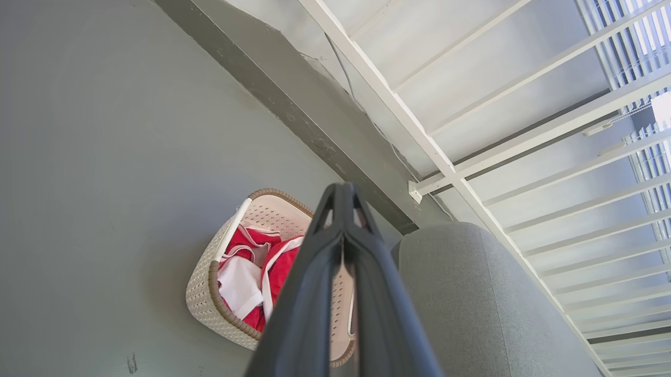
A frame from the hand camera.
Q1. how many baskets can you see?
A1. just one

Q2. What is the true 3D distance from the basket @ x=205, y=295 to the spot at pixel x=511, y=310? Use a full sentence.
A2. The basket @ x=205, y=295 and the spot at pixel x=511, y=310 are 55.8 centimetres apart.

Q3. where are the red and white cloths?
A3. inside the basket

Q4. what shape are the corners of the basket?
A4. the basket's corners are rounded.

